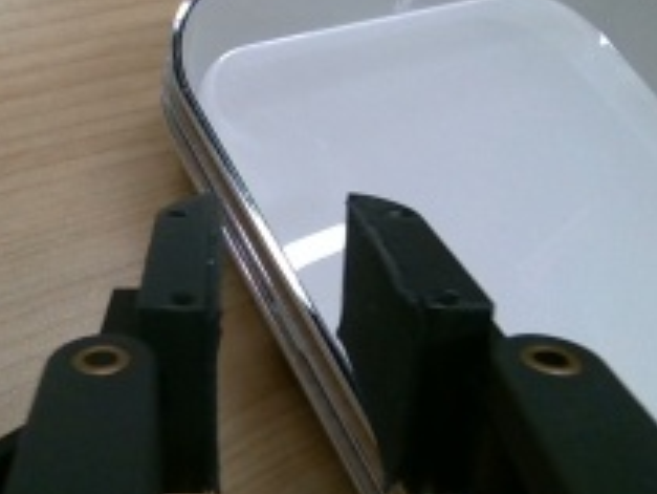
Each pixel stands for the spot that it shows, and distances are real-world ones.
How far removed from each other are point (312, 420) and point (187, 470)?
67 millimetres

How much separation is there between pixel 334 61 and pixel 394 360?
0.382ft

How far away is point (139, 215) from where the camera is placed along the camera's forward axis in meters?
0.147

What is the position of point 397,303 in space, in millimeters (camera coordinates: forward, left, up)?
(81, -8, -6)

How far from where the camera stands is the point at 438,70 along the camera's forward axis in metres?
0.193

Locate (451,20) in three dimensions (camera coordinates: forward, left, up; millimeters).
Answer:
(204, -35, 66)

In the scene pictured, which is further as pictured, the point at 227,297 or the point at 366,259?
the point at 227,297

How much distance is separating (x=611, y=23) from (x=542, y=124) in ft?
0.144

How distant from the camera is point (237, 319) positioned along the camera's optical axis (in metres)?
0.142

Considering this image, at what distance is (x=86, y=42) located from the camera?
16.4cm

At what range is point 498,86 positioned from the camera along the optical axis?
0.198m

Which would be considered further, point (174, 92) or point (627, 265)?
point (627, 265)

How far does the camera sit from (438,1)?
0.666ft

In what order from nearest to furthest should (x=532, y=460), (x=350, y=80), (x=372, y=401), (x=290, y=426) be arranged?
1. (x=532, y=460)
2. (x=372, y=401)
3. (x=290, y=426)
4. (x=350, y=80)

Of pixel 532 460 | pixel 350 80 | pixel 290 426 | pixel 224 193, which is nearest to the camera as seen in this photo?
pixel 532 460

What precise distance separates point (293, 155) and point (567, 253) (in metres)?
0.074

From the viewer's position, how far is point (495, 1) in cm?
21.2

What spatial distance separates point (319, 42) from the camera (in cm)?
18.1

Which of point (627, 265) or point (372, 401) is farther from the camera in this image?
point (627, 265)

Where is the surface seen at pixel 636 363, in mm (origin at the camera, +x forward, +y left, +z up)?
(174, -71, -27)

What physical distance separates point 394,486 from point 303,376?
0.026 m

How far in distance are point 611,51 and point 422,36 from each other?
60mm

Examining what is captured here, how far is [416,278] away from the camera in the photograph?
0.081 m
